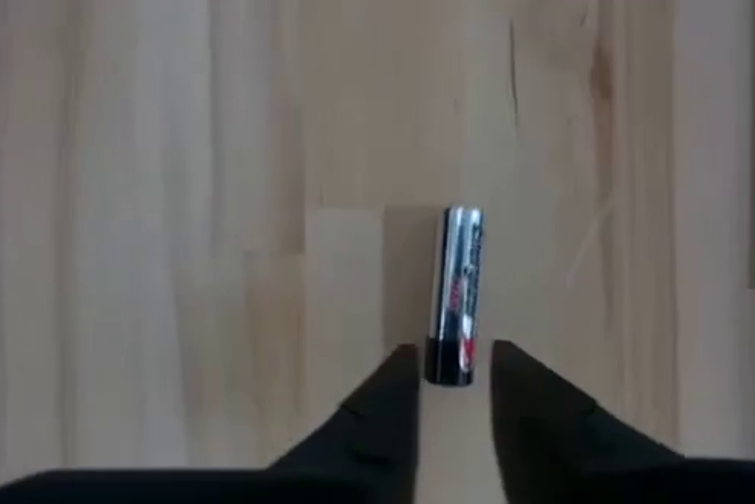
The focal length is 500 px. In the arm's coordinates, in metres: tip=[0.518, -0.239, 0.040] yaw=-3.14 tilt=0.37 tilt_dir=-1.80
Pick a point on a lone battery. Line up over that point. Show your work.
Lone battery: pixel (455, 294)
Spot straight below the gripper: (417, 342)
Gap right in the picture ≈ 0.009 m
Gap up in the picture ≈ 0.014 m
Picture right, in the arm's axes = (cos(yaw), sin(yaw)) = (cos(-3.14), sin(-3.14)) = (-1.000, -0.002)
Picture up, in the arm's axes = (-sin(yaw), cos(yaw)) = (0.002, -1.000)
Move = gap right × picture right + gap up × picture up = 0.009 × (-1.000, -0.002) + 0.014 × (0.002, -1.000) = (-0.009, -0.014) m
Goal = tip + move = (0.518, -0.239) + (-0.009, -0.014) = (0.509, -0.253) m
Distance to move = √((-0.009)² + (-0.014)²) = 0.017 m
Lined up to begin with (within 0.02 m)? 0.017 < 0.02, so yes
